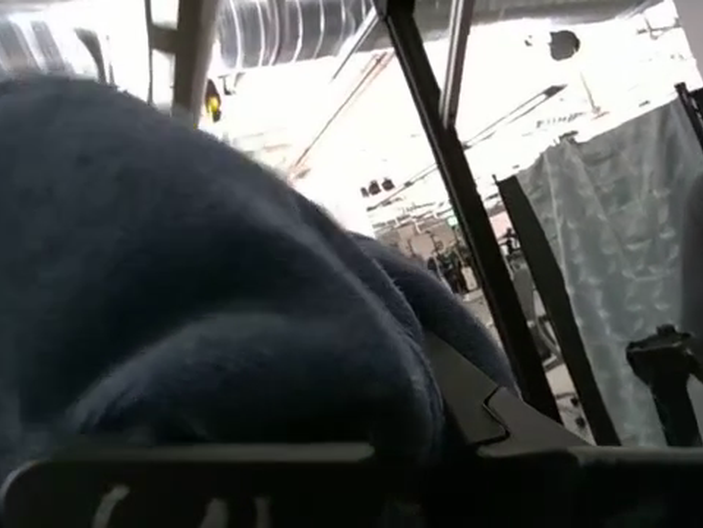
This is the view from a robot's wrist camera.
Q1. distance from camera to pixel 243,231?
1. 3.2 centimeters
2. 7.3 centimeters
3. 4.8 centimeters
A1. 2.

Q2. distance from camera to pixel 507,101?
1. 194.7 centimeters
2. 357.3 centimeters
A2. 2.

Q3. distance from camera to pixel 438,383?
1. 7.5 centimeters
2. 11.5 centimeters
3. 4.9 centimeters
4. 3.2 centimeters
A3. 1.

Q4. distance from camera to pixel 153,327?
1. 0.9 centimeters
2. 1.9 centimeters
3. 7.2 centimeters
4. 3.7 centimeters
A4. 3.

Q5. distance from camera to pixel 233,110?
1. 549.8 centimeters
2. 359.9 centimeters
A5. 2.

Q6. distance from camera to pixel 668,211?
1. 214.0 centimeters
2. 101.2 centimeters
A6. 1.

